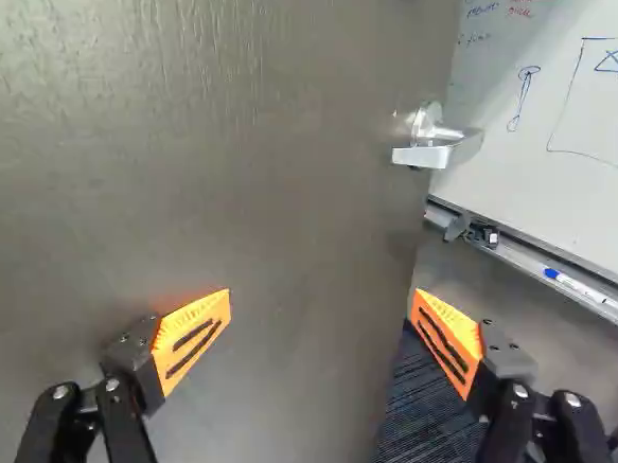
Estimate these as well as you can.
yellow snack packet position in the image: No yellow snack packet visible
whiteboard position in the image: (557, 110)
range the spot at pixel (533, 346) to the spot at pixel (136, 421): 113 centimetres
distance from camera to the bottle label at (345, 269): No bottle label in this image
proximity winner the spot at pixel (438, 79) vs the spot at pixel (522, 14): The spot at pixel (438, 79)
